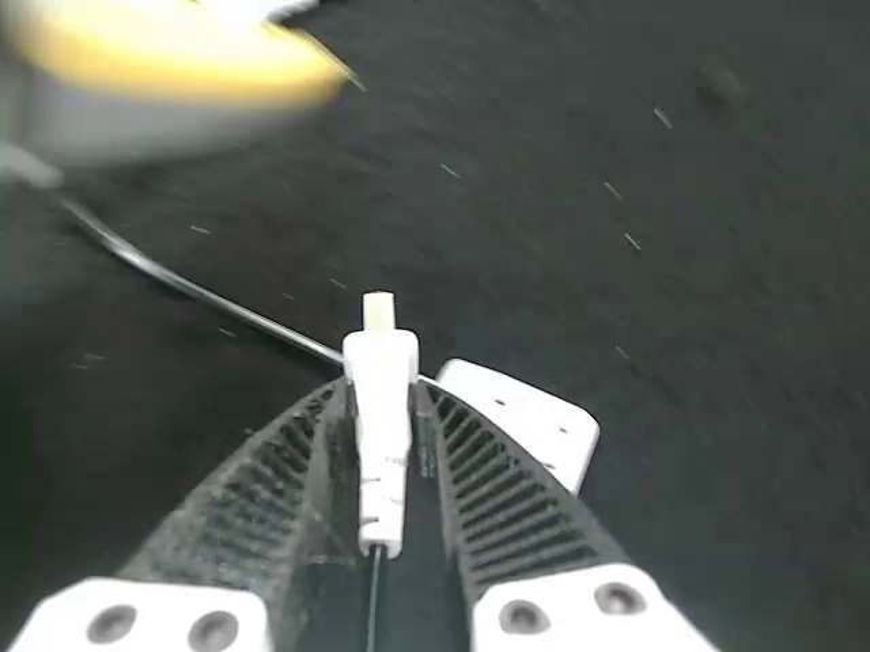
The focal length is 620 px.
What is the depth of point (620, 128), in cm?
24.6
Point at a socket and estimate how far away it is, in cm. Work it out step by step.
Pixel: (524, 414)
Edge pixels: (463, 360), (589, 459)
Apparent size = sqrt((589 - 463)^2 + (459 - 360)^2) = 160 px
Actual size ≈ 5.0 cm
Distance from the camera = focal length * actual size / apparent size = 620 * 5.0 / 160 = 19.4 cm
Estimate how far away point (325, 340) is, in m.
0.203
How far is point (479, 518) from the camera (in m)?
0.091
